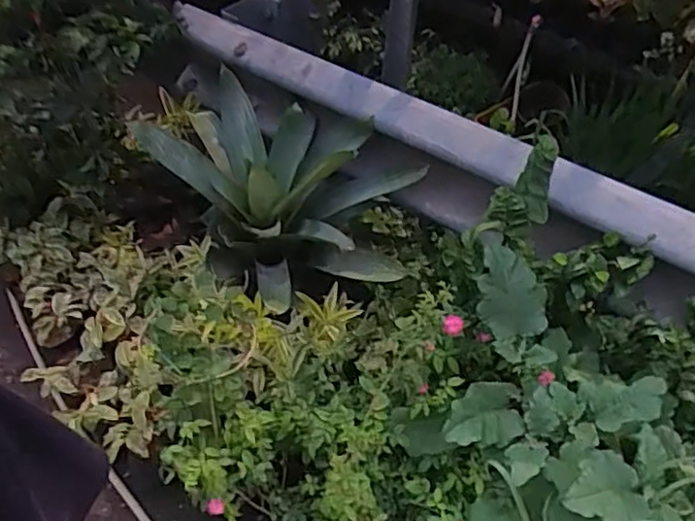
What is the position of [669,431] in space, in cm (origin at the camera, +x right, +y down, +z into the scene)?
(60.2, 31.9, 122.4)

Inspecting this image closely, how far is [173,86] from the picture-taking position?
1.823 meters

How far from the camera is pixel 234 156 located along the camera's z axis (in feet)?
5.790

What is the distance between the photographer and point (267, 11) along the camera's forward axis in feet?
5.624

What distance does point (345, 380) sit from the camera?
1.470 meters

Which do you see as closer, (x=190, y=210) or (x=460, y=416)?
(x=460, y=416)

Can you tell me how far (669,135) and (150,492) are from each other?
2.042 m

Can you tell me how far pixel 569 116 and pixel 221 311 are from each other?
187.4 cm

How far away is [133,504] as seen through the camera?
1.532m

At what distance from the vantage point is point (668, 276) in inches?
51.70

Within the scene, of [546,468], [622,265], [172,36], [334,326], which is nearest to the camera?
[546,468]

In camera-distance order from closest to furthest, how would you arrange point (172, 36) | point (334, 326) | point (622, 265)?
1. point (622, 265)
2. point (334, 326)
3. point (172, 36)

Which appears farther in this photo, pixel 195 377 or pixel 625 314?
pixel 625 314

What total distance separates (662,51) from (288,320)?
1636 mm

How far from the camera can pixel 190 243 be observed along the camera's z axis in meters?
1.751

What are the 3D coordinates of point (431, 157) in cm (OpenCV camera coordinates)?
(19.4, -23.7, 151.4)

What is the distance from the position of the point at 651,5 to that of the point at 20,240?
90.65 inches

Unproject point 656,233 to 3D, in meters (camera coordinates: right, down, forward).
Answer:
(0.598, -0.052, 1.264)

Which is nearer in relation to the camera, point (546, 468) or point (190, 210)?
point (546, 468)

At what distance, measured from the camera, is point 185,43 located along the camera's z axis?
170.1 cm

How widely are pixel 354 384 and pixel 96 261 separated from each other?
2.566 feet

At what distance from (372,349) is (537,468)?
481 millimetres

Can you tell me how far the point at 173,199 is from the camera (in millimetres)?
1845
